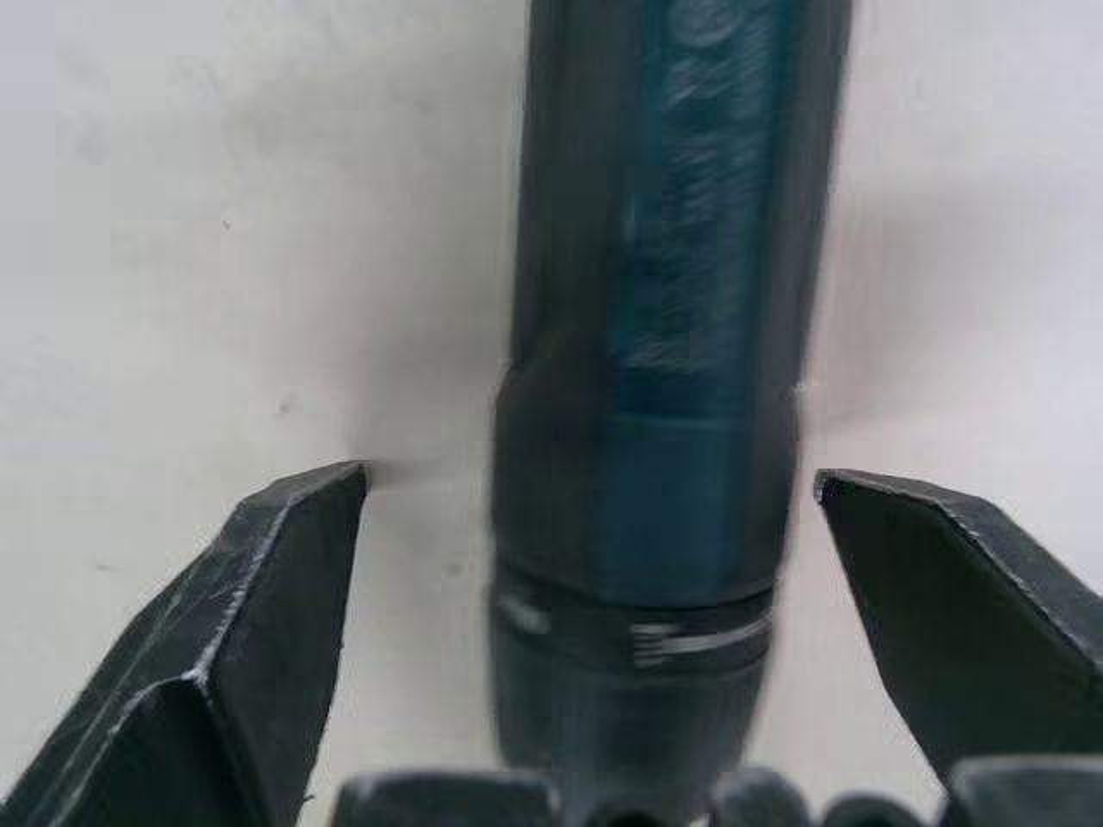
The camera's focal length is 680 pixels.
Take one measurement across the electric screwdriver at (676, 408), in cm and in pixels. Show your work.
True span ≈ 3.5 cm
Endpoints: (501, 393), (796, 419)
Span in pixels = sqrt((796 - 501)^2 + (419 - 393)^2) = 296 px
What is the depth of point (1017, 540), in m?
0.070
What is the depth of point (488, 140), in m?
0.088
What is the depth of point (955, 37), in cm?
8.6
